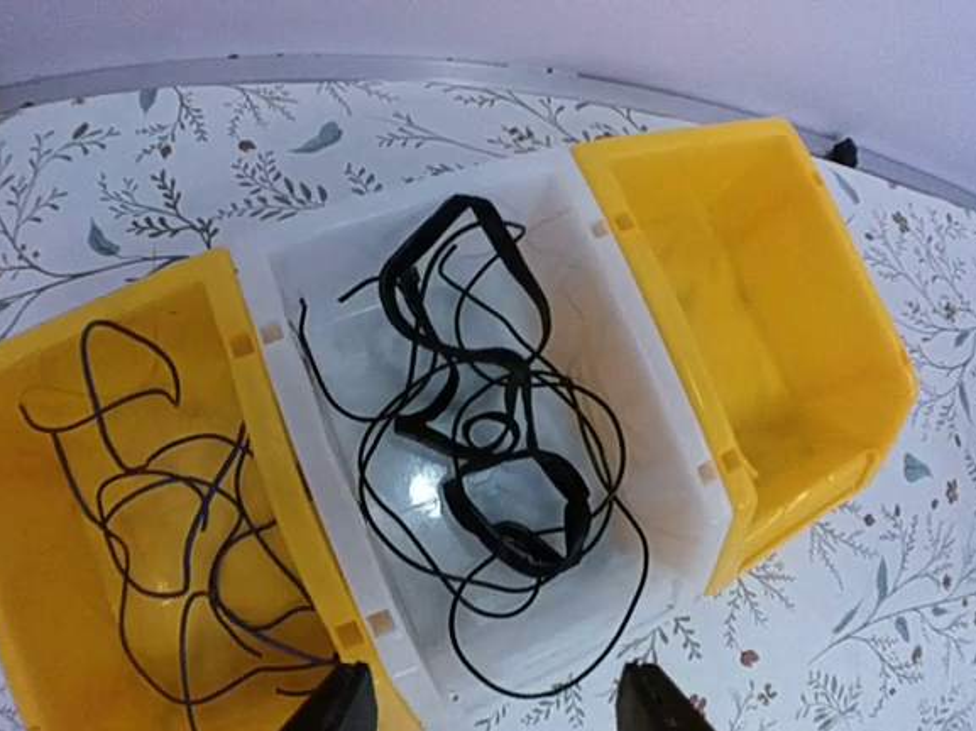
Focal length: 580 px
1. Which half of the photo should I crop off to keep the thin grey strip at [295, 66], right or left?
right
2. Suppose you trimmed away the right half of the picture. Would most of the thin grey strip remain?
yes
